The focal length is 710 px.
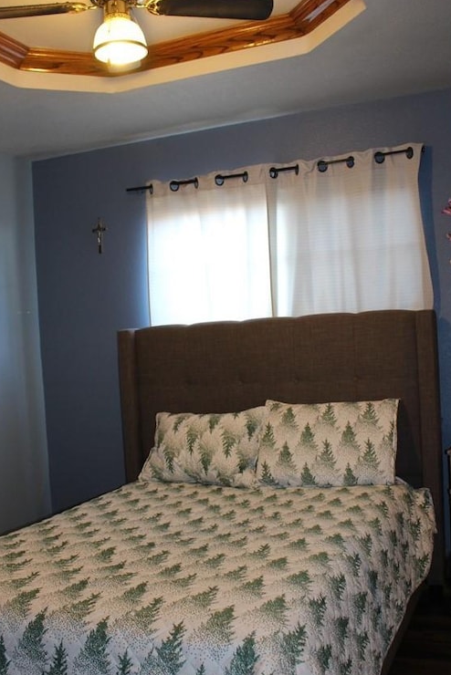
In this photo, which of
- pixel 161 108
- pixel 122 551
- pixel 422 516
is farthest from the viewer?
pixel 161 108

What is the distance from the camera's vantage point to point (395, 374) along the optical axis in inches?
131

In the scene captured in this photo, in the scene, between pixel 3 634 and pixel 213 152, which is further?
pixel 213 152

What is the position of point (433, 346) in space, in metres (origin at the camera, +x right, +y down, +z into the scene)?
(0.95, 0.04, 3.25)

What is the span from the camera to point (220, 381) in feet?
11.9

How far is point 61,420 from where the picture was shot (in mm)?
4372

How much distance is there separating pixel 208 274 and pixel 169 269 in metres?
0.26

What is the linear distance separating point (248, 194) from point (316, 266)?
1.78 ft

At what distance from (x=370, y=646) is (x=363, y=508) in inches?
22.8

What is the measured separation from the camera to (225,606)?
1.76m

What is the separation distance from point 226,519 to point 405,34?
2.00 metres

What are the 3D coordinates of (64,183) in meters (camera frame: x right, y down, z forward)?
(-0.99, -0.94, 4.37)

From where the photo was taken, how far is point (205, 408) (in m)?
3.65

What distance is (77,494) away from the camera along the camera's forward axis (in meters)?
4.33

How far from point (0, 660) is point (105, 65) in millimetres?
2527

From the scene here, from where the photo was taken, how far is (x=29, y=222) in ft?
14.6

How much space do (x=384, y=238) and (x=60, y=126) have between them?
181 centimetres

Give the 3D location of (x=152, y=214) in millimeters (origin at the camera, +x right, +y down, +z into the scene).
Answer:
(-413, -698, 4056)

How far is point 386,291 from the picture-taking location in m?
3.53

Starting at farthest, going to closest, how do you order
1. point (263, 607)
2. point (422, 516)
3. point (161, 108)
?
point (161, 108) → point (422, 516) → point (263, 607)

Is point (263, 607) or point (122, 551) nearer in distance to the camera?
point (263, 607)

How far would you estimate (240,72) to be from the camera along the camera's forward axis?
10.4 feet

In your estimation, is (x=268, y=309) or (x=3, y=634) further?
(x=268, y=309)
